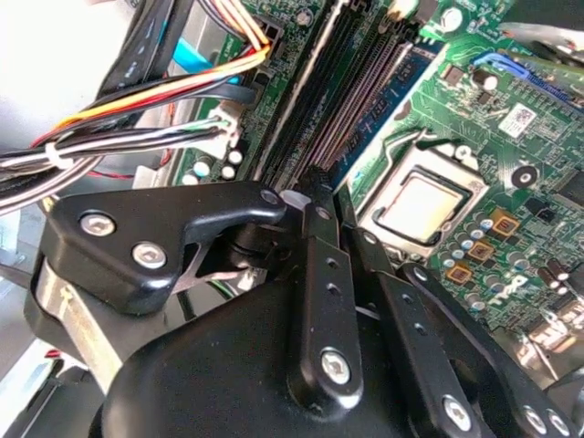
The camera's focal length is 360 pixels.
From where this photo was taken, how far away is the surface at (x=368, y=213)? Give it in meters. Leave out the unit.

0.188

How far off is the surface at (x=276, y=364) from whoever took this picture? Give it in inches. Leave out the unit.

2.7

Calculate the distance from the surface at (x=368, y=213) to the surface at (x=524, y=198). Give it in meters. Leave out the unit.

0.080

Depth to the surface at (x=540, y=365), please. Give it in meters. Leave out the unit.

0.221

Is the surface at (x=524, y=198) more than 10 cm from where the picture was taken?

yes

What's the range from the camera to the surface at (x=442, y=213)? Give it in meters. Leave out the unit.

0.185

